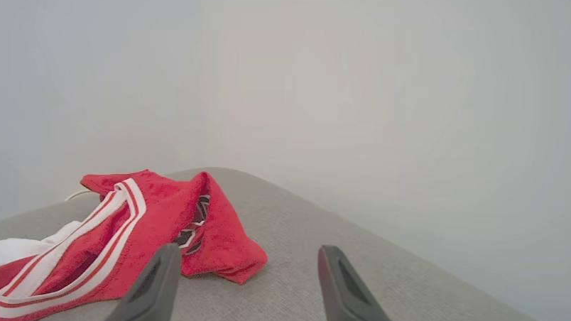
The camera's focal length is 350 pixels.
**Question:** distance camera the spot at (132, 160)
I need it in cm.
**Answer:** 92 cm.

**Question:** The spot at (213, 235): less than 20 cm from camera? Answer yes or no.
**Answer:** No.

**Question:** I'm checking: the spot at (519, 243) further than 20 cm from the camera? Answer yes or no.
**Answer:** Yes.

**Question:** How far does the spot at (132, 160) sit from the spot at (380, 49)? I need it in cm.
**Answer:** 68 cm.

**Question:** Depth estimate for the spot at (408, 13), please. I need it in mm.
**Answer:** 522 mm.

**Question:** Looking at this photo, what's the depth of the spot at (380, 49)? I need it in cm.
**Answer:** 56 cm.

